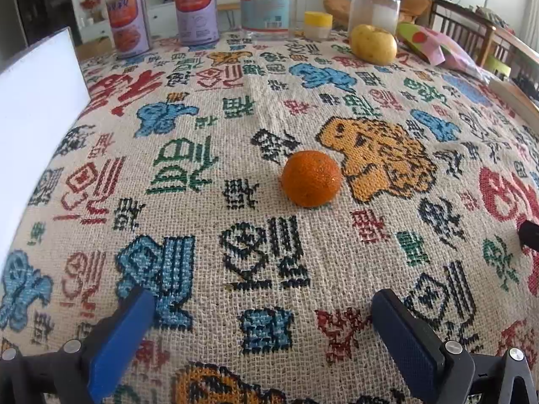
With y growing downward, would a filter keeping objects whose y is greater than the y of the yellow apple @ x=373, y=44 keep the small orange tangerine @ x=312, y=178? Yes
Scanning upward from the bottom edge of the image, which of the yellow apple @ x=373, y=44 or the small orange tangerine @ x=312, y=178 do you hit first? The small orange tangerine
